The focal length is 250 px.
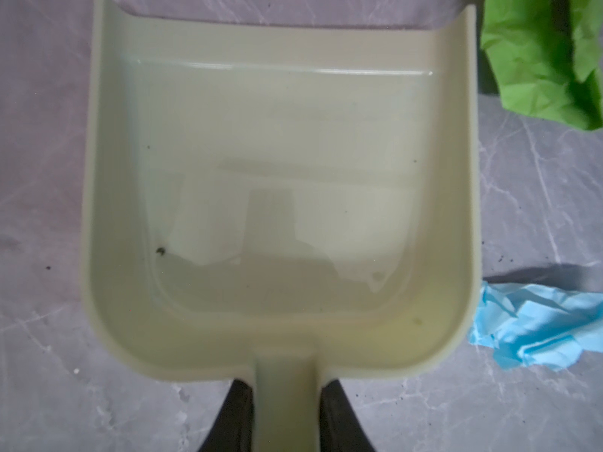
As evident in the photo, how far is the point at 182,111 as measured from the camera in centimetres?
9.5

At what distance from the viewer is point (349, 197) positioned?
103 millimetres

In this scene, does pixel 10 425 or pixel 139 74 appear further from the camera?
pixel 10 425

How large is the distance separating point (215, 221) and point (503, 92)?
0.120 meters

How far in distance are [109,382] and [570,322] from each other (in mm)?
221

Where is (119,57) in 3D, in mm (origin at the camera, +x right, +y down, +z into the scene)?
(-65, -56, 85)

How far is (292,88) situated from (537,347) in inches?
6.09

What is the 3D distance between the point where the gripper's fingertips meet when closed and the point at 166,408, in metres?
0.083

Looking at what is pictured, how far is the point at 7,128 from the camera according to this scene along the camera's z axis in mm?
95

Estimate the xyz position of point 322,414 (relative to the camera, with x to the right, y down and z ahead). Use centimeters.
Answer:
(0.6, 5.1, 7.4)

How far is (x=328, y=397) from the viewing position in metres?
0.075

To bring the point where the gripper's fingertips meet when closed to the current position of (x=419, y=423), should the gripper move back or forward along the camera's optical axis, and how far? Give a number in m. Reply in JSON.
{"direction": "forward", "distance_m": 0.056}

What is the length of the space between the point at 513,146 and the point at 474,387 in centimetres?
12.1

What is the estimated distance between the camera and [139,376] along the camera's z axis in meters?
0.124

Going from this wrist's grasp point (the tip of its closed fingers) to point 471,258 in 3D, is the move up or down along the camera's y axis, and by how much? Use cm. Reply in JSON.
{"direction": "up", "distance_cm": 4.0}

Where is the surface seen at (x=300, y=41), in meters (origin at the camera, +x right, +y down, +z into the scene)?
(-0.001, -0.068, 0.099)

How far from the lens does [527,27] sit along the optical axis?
103 millimetres

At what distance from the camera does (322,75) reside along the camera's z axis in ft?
0.328

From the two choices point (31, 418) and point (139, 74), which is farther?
point (31, 418)

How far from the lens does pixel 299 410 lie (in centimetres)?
7.5

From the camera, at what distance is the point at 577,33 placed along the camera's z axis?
9.5 cm

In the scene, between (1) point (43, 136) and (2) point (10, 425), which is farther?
(2) point (10, 425)

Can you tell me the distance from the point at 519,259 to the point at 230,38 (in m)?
0.165

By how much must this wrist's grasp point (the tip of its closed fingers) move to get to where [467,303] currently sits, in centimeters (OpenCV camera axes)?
(5.7, -2.7, -1.4)

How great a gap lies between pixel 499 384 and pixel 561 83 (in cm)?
14.3
